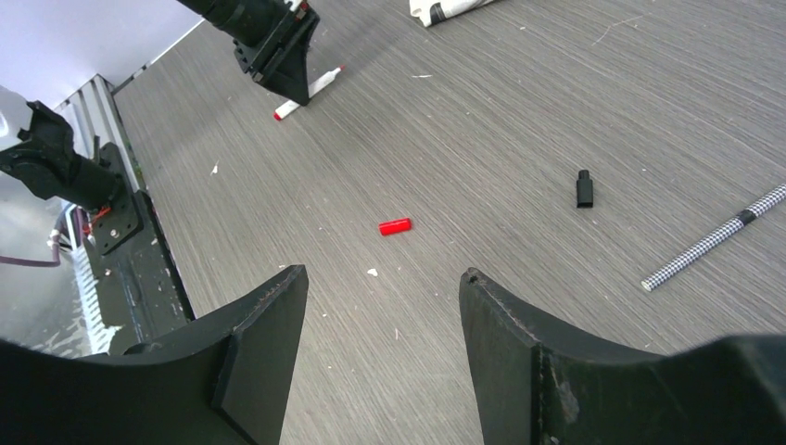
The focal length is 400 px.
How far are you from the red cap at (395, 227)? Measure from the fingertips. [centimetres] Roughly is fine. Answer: 25 centimetres in a straight line.
